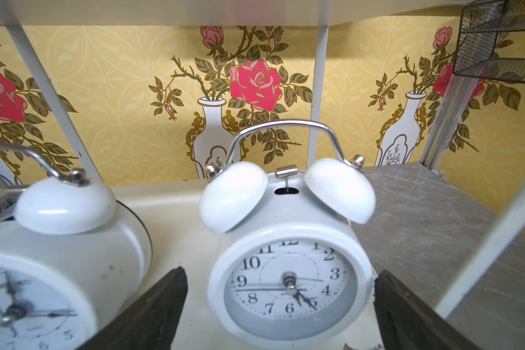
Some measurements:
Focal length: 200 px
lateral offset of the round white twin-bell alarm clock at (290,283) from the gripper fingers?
Right: 7 millimeters.
